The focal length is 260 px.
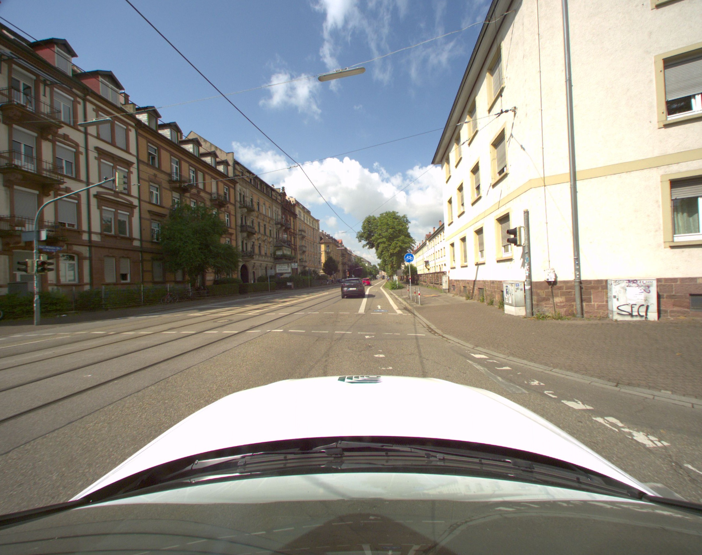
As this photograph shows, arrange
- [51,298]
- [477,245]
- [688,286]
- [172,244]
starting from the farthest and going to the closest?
[172,244], [51,298], [477,245], [688,286]

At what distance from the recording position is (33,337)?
8.72 metres

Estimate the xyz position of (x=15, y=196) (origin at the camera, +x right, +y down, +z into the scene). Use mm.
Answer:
(-20268, -4689, 15636)

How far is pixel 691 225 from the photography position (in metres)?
6.75

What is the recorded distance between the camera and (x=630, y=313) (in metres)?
6.72

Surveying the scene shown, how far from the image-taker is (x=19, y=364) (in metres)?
5.43

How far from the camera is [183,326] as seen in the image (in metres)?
9.56

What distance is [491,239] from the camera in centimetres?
1114

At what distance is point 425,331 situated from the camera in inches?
294

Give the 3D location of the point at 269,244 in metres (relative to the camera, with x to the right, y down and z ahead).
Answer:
(-15.99, -5.75, 48.46)

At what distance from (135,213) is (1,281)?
976 centimetres

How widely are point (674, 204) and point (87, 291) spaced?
1099 inches

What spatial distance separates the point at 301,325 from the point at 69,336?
23.5 ft

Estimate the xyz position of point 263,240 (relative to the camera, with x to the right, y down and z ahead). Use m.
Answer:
(-16.29, -6.21, 46.31)

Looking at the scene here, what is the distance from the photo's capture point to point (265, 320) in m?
10.4

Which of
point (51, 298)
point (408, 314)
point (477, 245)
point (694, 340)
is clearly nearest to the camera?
point (694, 340)

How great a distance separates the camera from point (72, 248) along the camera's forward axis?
716 inches

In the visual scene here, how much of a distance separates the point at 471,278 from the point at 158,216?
2805 cm

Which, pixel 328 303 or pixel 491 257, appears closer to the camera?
pixel 491 257

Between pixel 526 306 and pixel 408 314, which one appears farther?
pixel 408 314

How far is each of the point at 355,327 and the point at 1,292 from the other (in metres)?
21.1

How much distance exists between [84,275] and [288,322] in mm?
19705

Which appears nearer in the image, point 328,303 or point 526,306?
point 526,306
